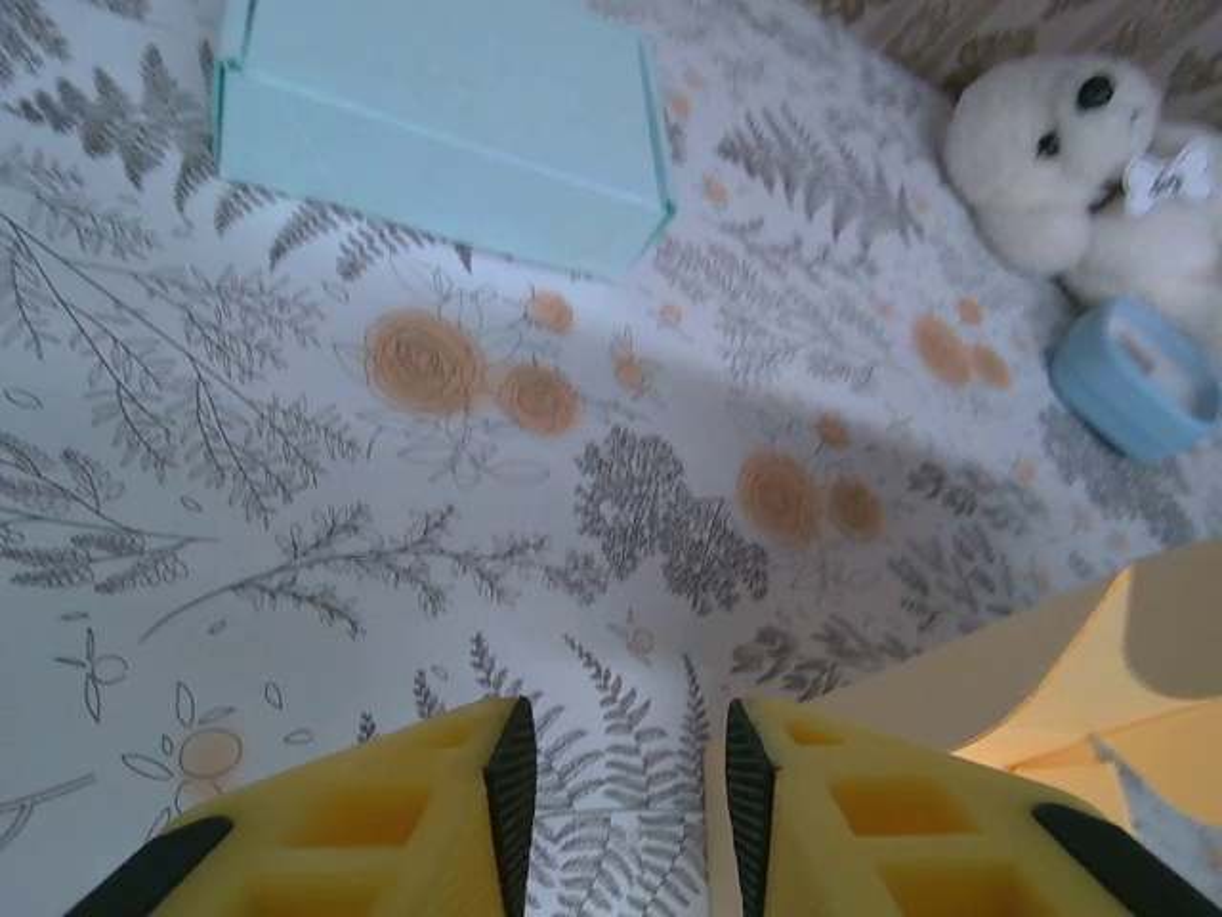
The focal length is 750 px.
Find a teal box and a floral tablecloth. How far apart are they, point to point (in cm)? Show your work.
Teal box: at (442, 115), depth ≈ 24.0 cm
Floral tablecloth: at (289, 554), depth ≈ 20.2 cm
Offset in the image plane ≈ 14.1 cm
Depth offset = 24.0 − 20.2 = 3.8 cm
Distance = √(offset in the image plane² + depth offset²) = √(14.1² + 3.8²) = 14.6 cm
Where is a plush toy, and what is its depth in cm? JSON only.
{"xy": [1060, 155], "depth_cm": 44.5}
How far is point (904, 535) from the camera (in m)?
0.328
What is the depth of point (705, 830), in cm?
22.6
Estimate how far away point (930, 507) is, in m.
0.346
